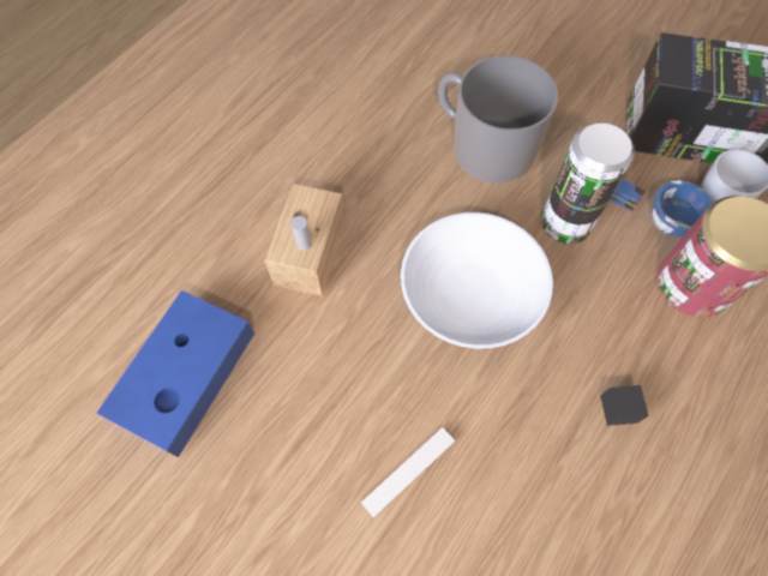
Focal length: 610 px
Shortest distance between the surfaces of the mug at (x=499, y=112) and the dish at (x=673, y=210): 13 centimeters
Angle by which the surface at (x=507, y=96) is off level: 88°
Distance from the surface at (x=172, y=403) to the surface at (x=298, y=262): 17 centimeters
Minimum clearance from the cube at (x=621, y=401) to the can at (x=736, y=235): 10 centimeters
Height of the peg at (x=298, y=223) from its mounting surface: 4 centimeters
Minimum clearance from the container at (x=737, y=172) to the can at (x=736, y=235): 6 centimeters
